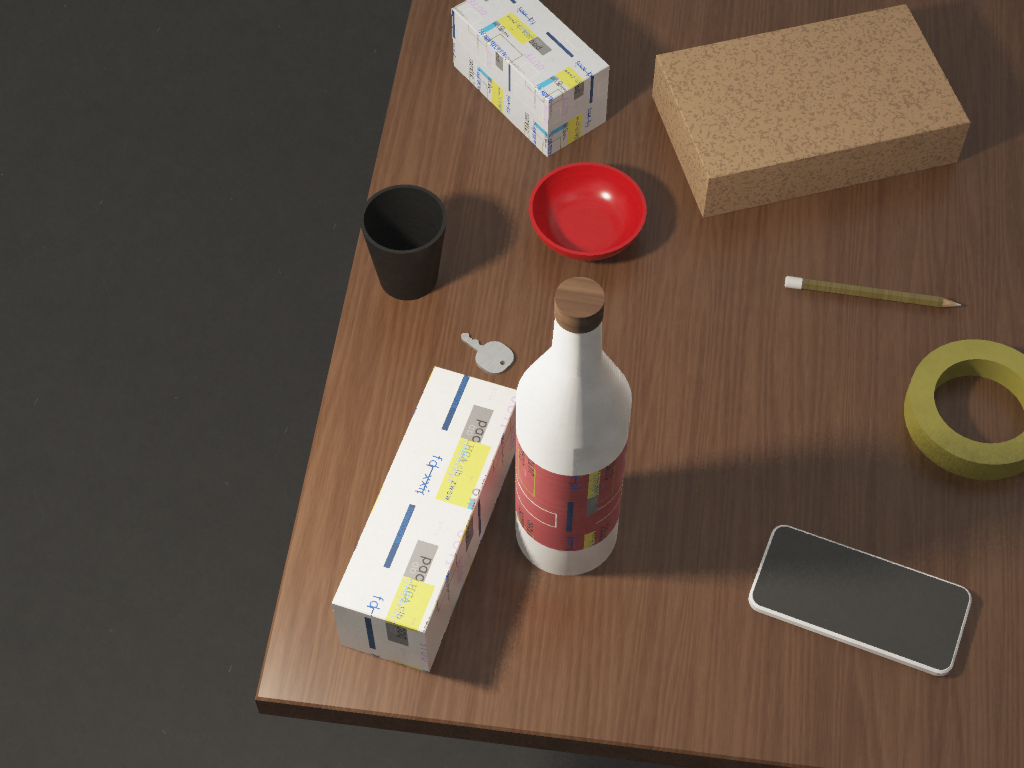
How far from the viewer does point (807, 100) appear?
144.2 centimetres

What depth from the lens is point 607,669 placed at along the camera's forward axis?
1.227 metres

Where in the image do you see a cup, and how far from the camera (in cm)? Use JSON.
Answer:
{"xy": [405, 229], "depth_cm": 139.7}

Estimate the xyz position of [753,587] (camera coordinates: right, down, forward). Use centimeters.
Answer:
(17.6, 14.8, 125.2)

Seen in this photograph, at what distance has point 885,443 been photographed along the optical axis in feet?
4.350

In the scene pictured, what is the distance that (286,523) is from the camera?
2.041 metres

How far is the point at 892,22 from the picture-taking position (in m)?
1.490

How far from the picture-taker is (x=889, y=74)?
1.458 m

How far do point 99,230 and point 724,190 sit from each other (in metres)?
1.119

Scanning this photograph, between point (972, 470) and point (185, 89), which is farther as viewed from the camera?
point (185, 89)

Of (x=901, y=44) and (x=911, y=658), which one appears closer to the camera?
(x=911, y=658)

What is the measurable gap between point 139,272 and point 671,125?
0.987m

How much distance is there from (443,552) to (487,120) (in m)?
0.461

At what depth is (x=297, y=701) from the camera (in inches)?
47.78

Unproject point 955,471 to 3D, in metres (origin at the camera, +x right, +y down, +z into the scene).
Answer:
(0.337, 0.066, 1.309)

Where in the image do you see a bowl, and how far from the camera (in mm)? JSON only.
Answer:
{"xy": [587, 210], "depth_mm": 1442}

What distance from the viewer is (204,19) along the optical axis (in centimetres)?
247.7

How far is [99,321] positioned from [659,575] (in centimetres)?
114.7

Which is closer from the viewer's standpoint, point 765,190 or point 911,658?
point 911,658
